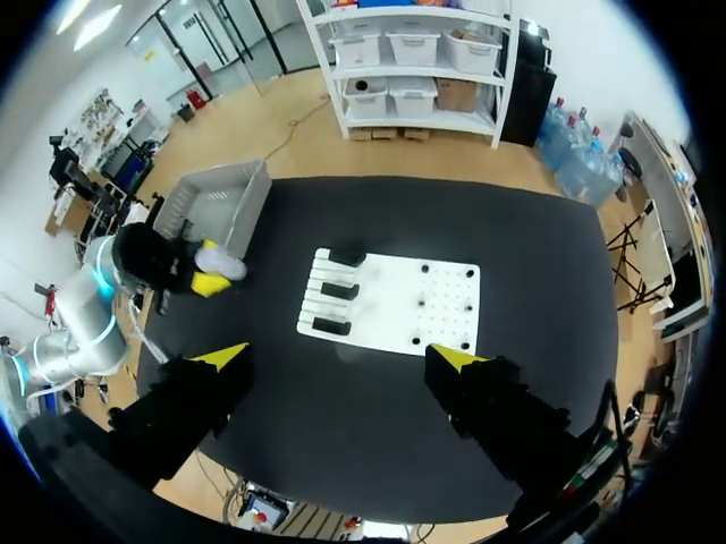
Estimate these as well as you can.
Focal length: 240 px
Q: To pick up the whole board at x=442, y=307, how wide is it across?
A: About 160 millimeters
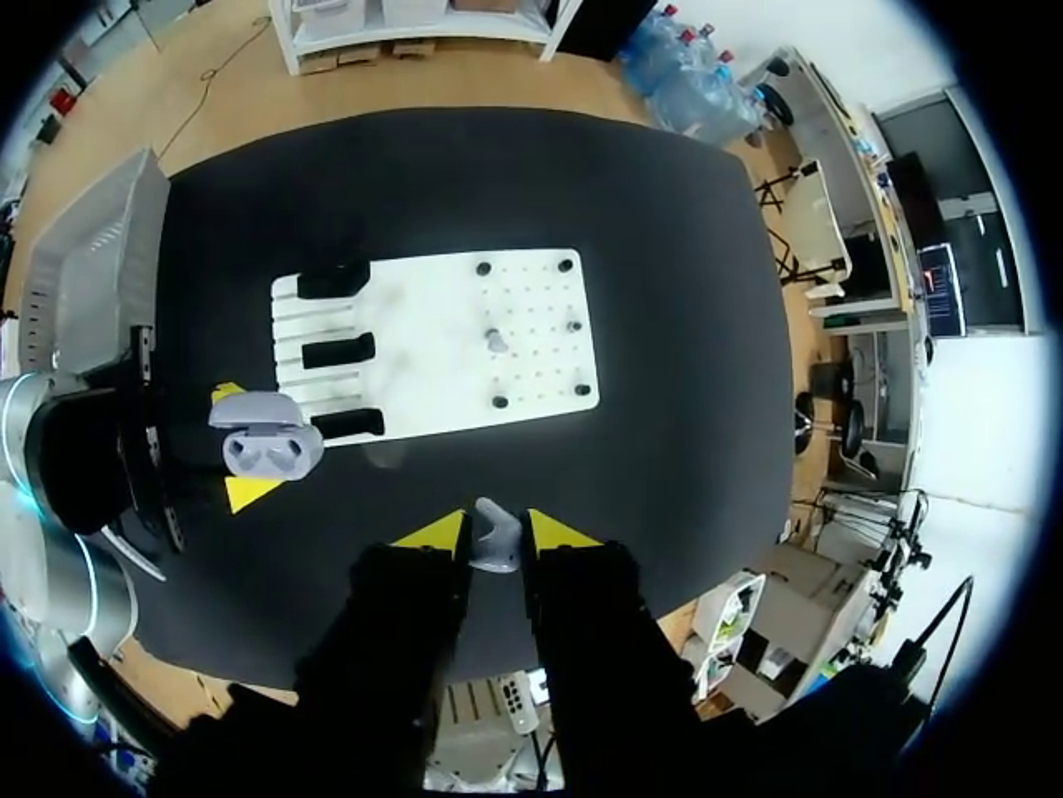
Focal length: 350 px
Q: To pick up the board at x=533, y=281, how wide is it across?
A: About 157 millimeters
